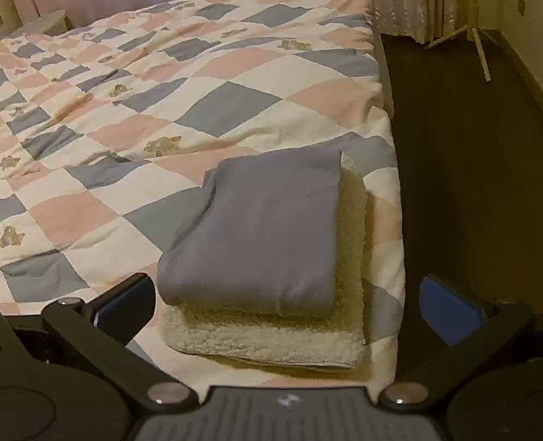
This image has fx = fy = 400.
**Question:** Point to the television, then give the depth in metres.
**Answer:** Can't see any television

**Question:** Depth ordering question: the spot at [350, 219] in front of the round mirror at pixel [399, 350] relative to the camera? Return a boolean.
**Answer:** Can't see any round mirror

**Question:** At which pixel can you see the folded grey-blue cloth garment, and how far away, in metres?
**Answer:** [261, 232], 0.47 metres

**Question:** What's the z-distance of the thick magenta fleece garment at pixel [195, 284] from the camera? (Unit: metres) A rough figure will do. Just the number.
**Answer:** Not in this picture

**Question:** If you stretched a string from the spot at [225, 134] straight to the spot at [29, 110], how long would it be? (Unit: metres) A rough figure will do. Just the number.
**Answer:** 0.77

**Question:** From the camera, how far is the spot at [440, 137]? (Unit: metres) A rough figure will do. Just the number.
**Answer:** 1.52

